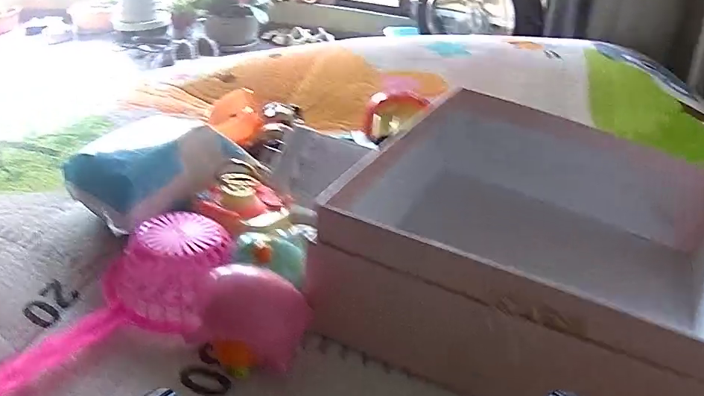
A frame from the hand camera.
Question: A vertical partition drawn in the image halfway between the blue packet @ (129,172) and the pink toy pig splits the picture in two. Which part holds the blue packet @ (129,172): right or left?
Answer: left

Question: Would choosing the blue packet @ (129,172) be an error if the request was for whichever of the blue packet @ (129,172) and the pink toy pig is further right in the image?
Answer: yes

